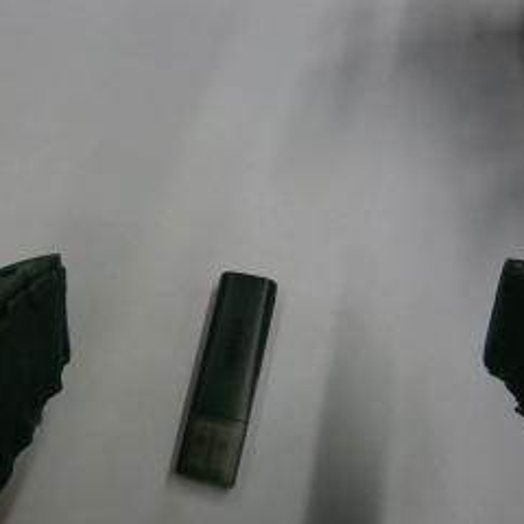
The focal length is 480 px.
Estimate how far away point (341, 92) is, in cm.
21.6
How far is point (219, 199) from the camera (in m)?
0.178
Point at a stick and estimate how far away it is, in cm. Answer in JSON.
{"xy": [230, 378], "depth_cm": 13.2}
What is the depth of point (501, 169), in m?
0.192
